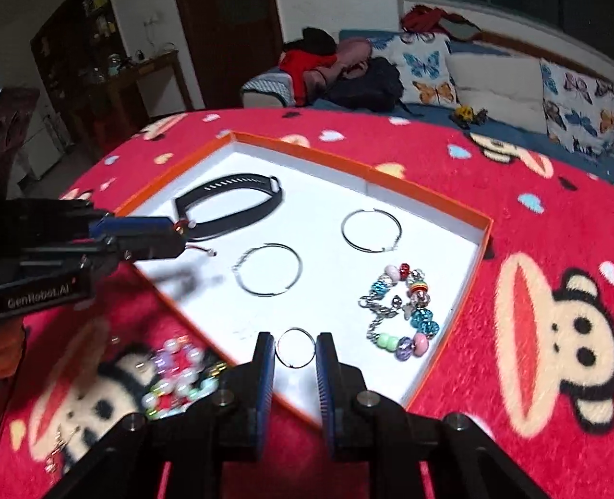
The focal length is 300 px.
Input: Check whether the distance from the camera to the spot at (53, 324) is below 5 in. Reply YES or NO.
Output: NO.
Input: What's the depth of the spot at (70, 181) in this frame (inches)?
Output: 91.3 in from the camera.
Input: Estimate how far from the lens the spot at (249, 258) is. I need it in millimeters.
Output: I'd estimate 230 mm.
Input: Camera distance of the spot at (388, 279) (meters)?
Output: Depth: 0.199 m.
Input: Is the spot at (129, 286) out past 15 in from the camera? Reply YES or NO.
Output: NO.
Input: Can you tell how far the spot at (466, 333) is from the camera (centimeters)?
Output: Roughly 17.0 cm.
